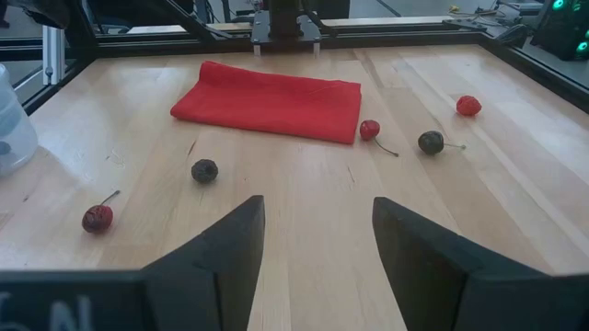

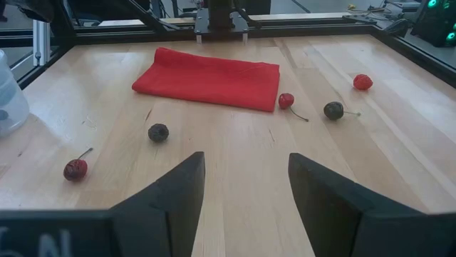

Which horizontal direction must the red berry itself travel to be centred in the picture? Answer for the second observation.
Left
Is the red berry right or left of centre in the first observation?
Right
